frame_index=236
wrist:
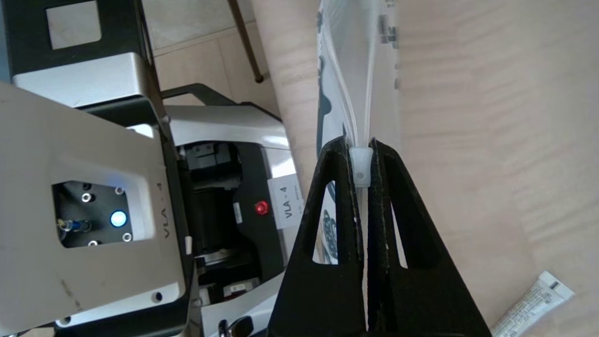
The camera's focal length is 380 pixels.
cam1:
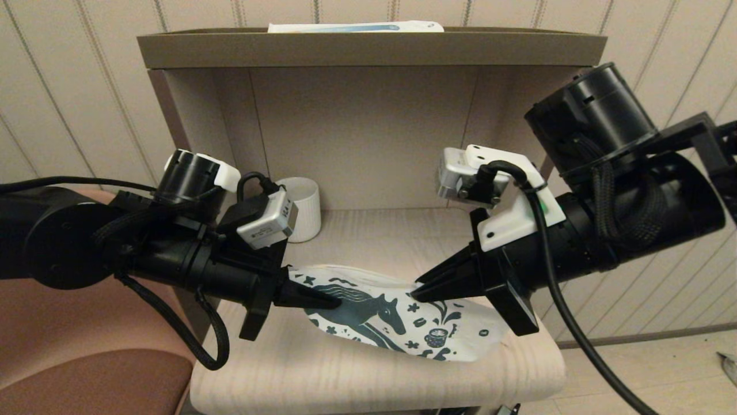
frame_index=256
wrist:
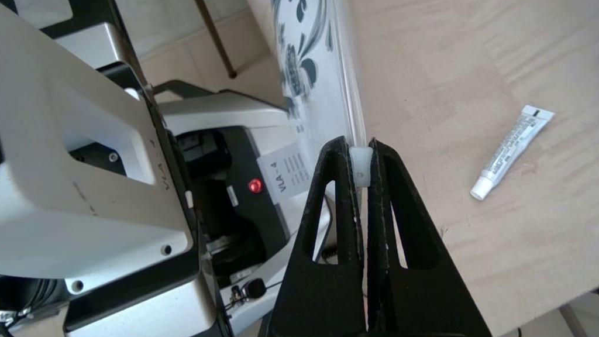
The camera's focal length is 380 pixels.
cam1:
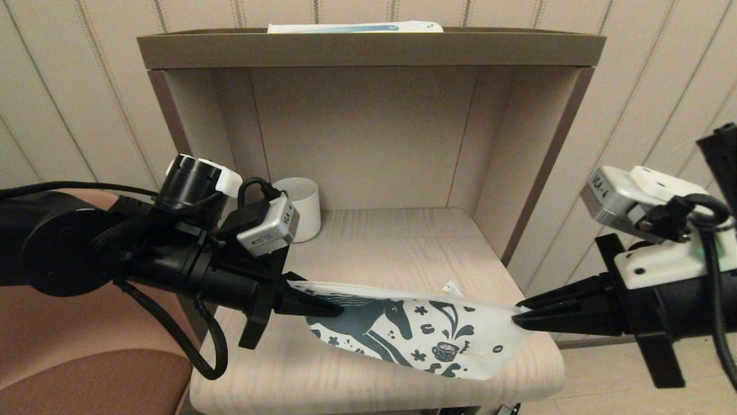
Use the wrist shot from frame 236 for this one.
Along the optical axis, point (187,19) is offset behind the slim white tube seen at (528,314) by 93 cm.
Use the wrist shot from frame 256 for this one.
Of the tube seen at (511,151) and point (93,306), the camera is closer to the tube seen at (511,151).
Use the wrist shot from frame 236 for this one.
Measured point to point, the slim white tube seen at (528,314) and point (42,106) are 33 cm apart.
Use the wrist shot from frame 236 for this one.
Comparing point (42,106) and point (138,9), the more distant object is point (138,9).
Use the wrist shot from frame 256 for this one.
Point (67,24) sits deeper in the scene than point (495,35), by 21 cm.
